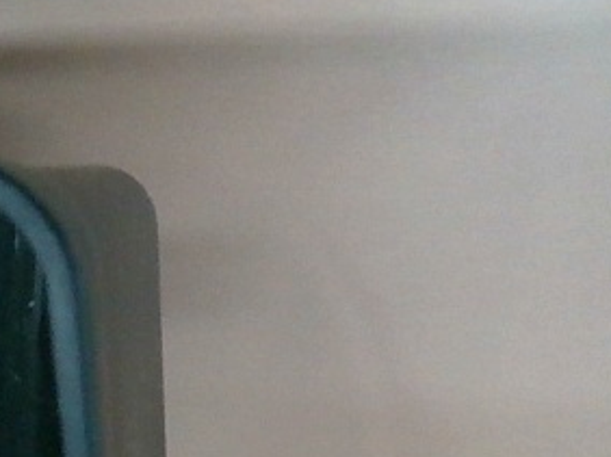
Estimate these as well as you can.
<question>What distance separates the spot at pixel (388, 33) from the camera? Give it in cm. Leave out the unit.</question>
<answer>28.2</answer>
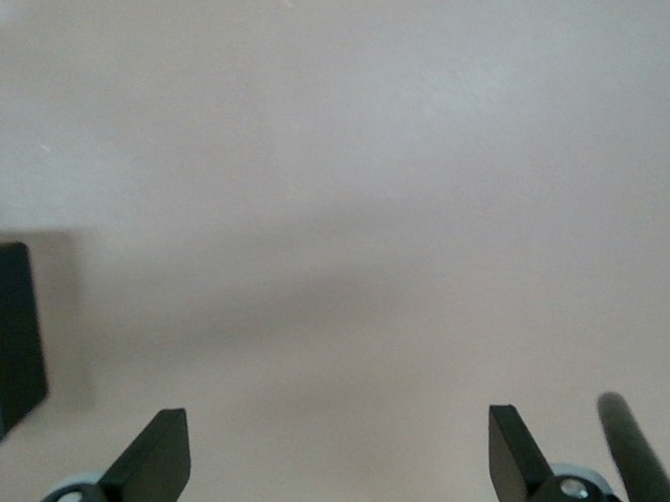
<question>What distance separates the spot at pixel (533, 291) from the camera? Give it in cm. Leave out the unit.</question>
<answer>64.6</answer>
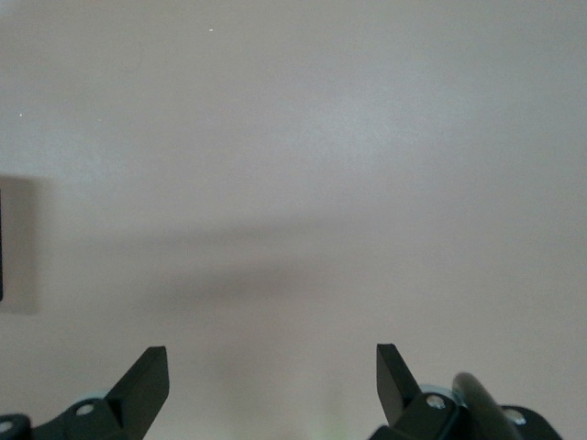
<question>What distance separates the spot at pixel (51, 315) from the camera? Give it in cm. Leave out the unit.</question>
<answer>65.8</answer>
